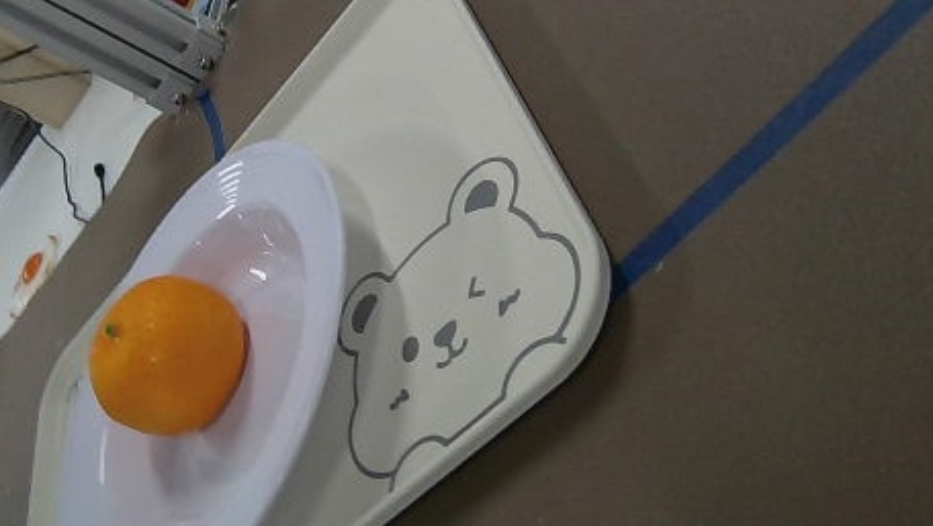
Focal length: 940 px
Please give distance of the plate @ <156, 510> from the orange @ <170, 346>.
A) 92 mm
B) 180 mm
A
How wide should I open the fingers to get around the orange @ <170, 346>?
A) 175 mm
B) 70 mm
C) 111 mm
B
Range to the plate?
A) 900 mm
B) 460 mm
B
